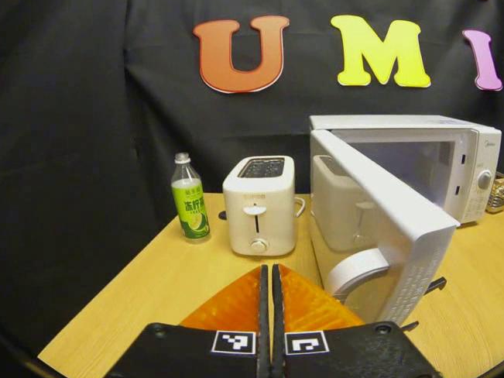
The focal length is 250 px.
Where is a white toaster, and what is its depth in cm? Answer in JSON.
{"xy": [258, 204], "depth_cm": 38.4}
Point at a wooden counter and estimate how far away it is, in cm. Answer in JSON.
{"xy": [147, 294], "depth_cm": 29.8}
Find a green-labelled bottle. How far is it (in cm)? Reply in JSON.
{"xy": [189, 199], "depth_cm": 43.6}
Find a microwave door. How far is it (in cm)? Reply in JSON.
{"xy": [395, 225], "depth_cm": 11.5}
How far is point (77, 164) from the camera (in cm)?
54.3
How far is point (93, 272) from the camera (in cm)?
55.7
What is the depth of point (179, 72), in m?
0.690
